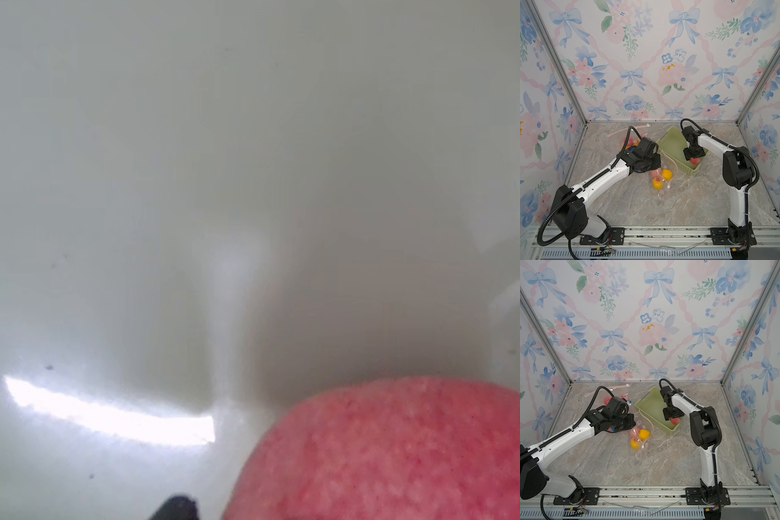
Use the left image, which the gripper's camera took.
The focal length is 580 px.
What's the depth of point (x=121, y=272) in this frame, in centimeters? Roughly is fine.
12
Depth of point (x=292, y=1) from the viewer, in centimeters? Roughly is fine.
9
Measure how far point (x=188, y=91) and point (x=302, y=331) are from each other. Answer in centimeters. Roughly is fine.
5
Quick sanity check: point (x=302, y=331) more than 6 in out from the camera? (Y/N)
N
